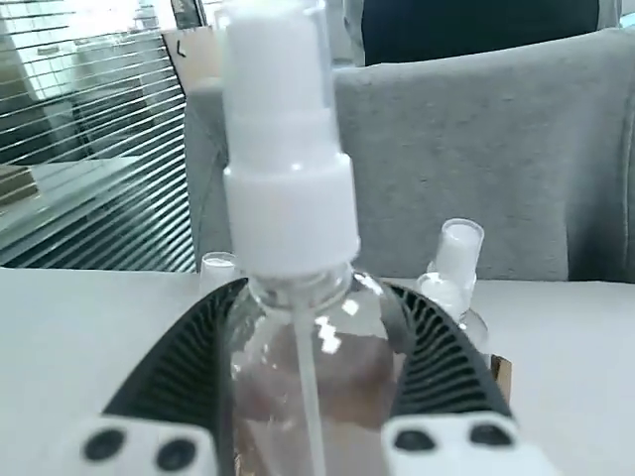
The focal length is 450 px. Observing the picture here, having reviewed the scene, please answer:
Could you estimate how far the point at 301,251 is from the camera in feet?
0.293

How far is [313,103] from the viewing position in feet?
0.267

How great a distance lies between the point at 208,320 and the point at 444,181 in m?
0.332

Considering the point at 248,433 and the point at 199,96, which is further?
the point at 199,96

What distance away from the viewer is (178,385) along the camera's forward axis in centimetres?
9.0

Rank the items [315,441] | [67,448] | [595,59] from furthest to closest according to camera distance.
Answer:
1. [595,59]
2. [315,441]
3. [67,448]

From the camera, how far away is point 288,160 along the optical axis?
8.3 cm

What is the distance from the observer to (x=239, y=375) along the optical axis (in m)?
0.100

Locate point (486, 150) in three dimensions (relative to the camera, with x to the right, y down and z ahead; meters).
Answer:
(0.137, -0.075, 0.380)

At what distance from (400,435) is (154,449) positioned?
40 millimetres

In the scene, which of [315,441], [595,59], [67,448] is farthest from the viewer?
[595,59]

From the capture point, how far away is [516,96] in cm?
35.4

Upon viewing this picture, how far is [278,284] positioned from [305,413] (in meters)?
0.029

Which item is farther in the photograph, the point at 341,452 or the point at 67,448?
the point at 341,452

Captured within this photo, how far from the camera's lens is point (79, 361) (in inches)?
16.06

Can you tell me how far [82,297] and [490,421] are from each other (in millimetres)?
537

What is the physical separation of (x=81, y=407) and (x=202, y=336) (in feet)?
1.051

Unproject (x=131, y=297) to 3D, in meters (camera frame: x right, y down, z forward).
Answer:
(-0.217, 0.067, 0.500)

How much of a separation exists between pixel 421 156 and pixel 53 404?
371 mm

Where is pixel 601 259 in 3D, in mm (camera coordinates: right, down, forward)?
(257, 20, 419)

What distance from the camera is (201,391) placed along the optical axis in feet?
0.301

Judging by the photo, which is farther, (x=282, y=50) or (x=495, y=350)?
(x=495, y=350)

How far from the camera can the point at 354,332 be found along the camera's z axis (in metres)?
0.099
